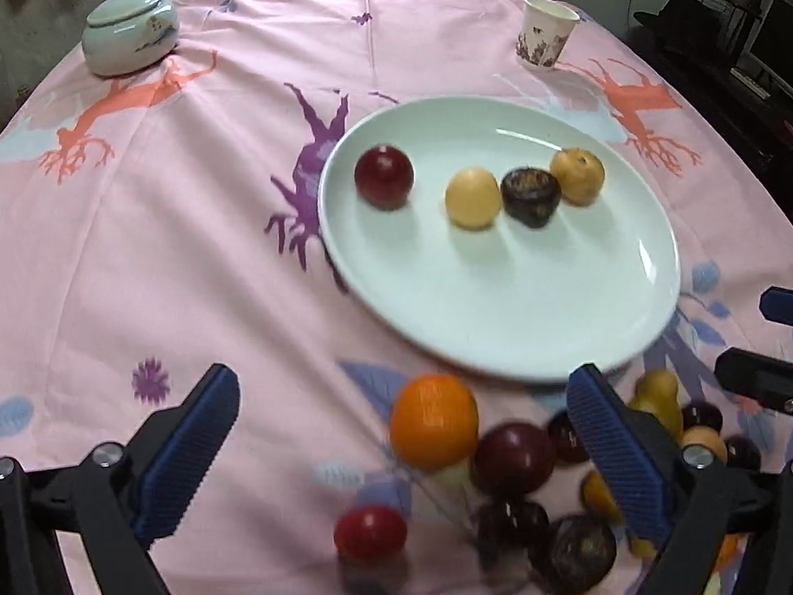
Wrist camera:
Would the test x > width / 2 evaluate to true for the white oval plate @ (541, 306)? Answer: yes
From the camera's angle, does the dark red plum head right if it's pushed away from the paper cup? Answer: no
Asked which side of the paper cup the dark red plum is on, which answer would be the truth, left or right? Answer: left
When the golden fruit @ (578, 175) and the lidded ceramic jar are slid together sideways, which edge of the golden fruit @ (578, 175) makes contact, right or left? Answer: left
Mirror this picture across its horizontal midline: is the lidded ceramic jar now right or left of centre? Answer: left
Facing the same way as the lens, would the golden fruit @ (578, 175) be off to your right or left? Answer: right
